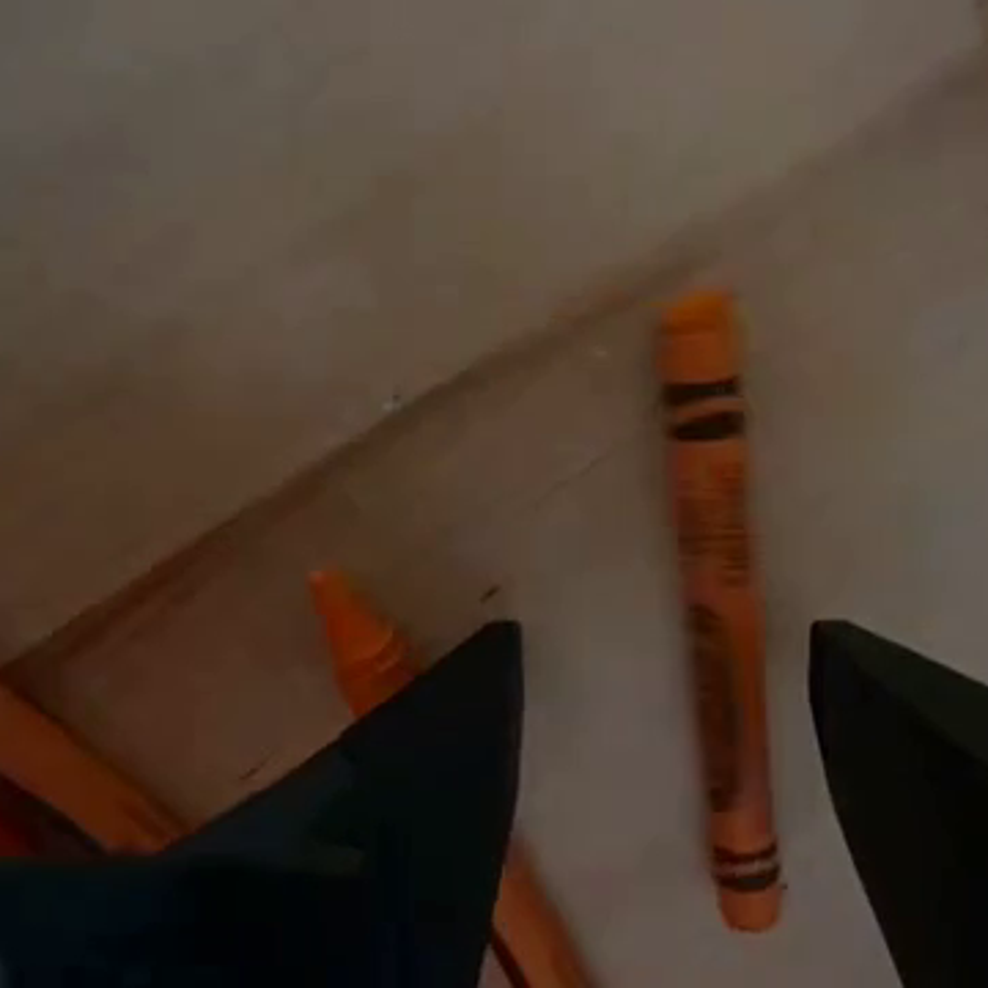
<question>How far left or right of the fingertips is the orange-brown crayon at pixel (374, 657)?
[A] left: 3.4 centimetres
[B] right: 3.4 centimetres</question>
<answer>A</answer>
